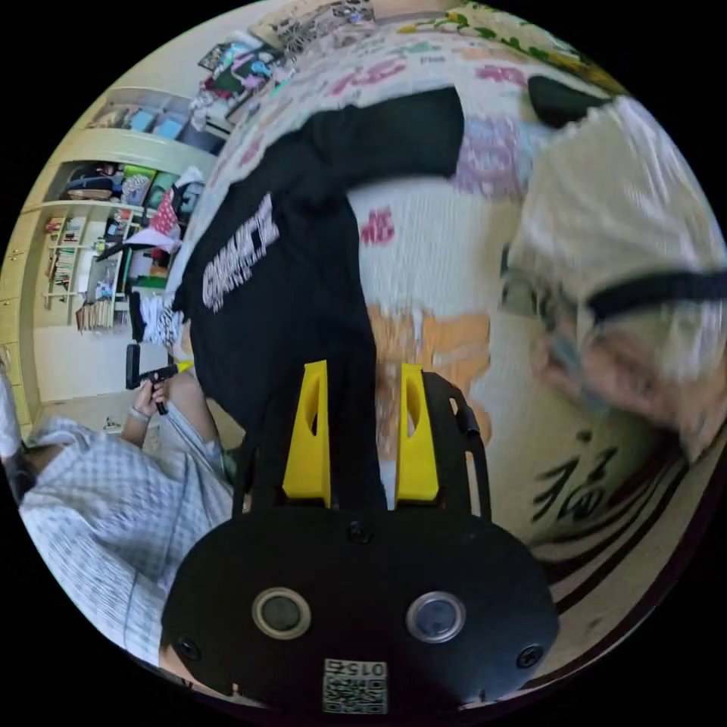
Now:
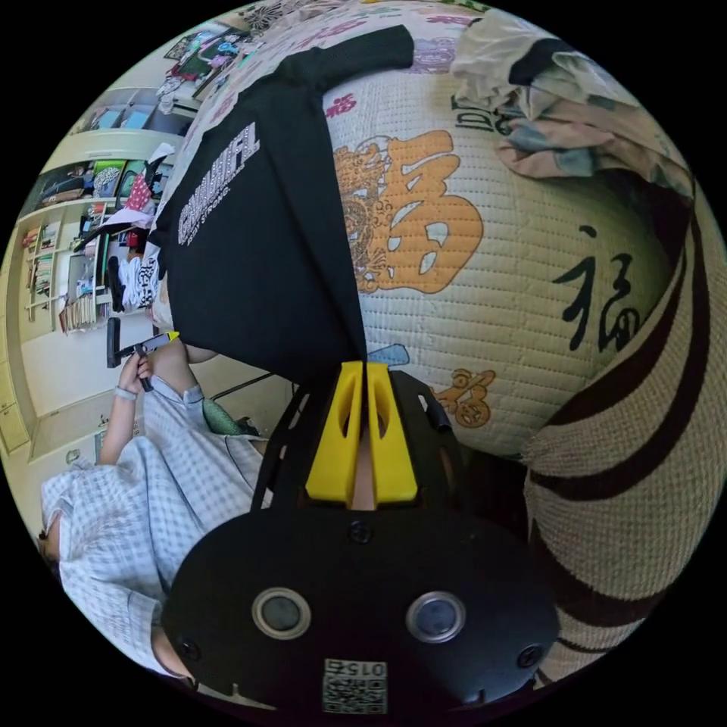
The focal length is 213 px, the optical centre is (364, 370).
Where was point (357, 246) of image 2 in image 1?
[384, 418]
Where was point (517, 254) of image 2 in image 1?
[511, 457]
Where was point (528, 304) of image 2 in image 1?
[508, 492]
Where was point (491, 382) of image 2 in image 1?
hidden
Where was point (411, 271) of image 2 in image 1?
hidden
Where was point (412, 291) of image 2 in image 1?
hidden
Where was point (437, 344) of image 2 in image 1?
hidden
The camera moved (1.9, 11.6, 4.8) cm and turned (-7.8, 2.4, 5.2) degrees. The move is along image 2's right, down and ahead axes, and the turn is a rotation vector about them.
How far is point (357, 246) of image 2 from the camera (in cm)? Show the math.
Match in image 1: (384, 418)
Lens distortion: too large to triangulate
Estimated depth ≈ 15.5 cm
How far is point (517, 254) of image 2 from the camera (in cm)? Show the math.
Match in image 1: (511, 457)
Lens distortion: too large to triangulate
Estimated depth ≈ 10.6 cm
